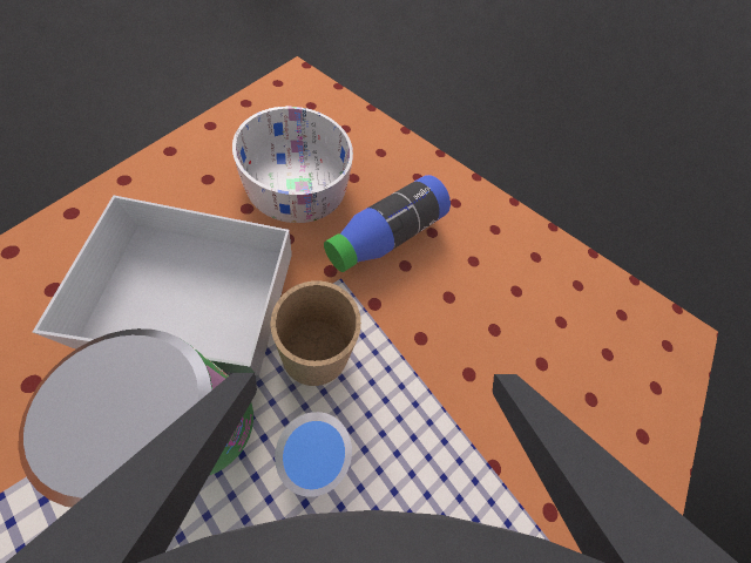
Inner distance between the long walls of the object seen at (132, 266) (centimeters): 10.4
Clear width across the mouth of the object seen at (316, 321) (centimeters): 4.7
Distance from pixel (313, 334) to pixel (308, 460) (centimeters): 11.7
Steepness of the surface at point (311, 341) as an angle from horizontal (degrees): 0
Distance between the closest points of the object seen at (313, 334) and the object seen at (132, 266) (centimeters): 1.1
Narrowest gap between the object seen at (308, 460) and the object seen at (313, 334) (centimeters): 2.3
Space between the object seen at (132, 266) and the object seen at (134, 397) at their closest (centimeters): 0.3
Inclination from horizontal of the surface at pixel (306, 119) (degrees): 89
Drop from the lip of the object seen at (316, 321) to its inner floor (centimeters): 7.2
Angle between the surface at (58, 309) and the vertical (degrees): 1
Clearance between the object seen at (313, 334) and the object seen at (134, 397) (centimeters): 3.1
